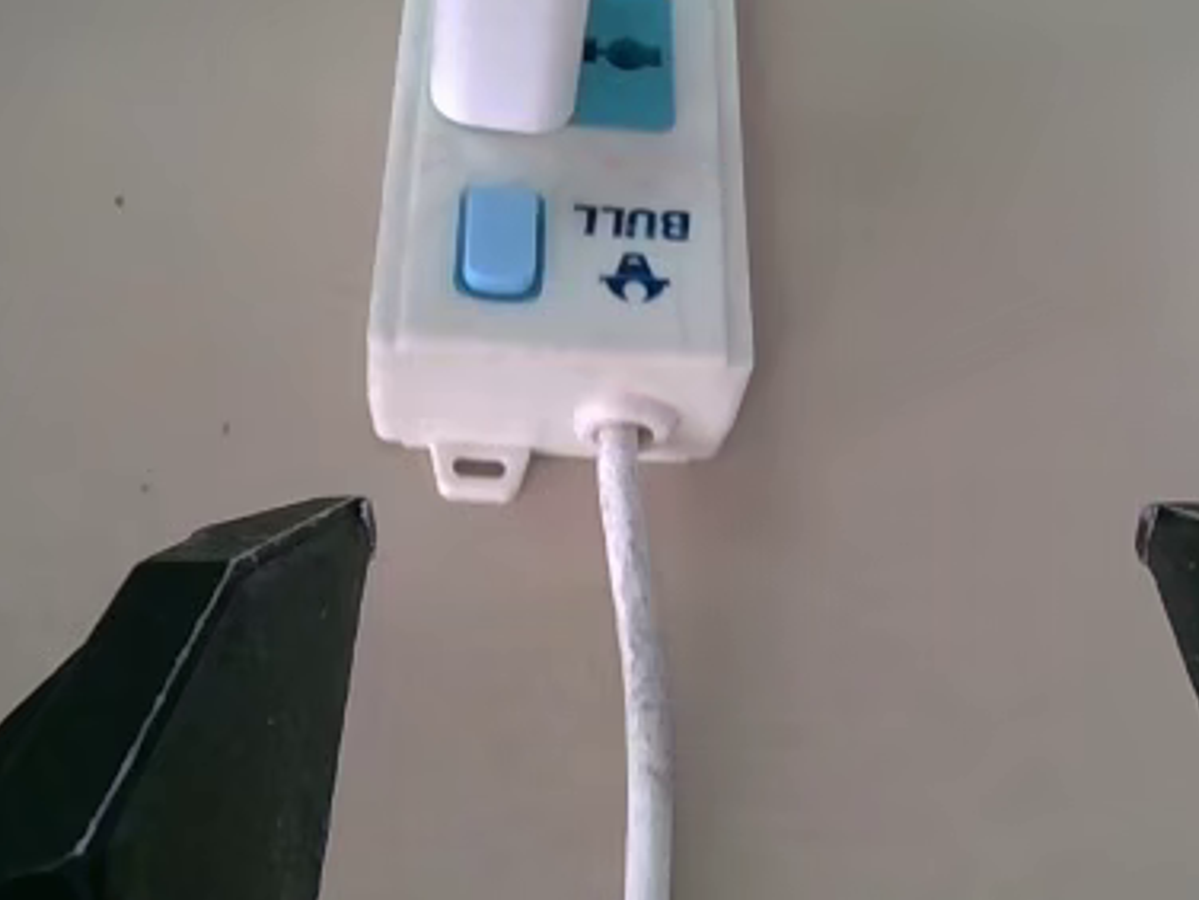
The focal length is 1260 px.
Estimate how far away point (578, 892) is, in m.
0.187
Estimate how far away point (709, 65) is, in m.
0.210
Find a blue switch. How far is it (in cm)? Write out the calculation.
Pixel: (499, 240)
Opposite edges: (457, 241), (540, 245)
Size in the image = sqrt((540 - 457)^2 + (245 - 241)^2) = 83 px
Real size ≈ 1.2 cm
Distance = focal length * real size / size in the image = 1260 * 1.2 / 83 = 18.2 cm
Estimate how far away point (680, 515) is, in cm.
22.1
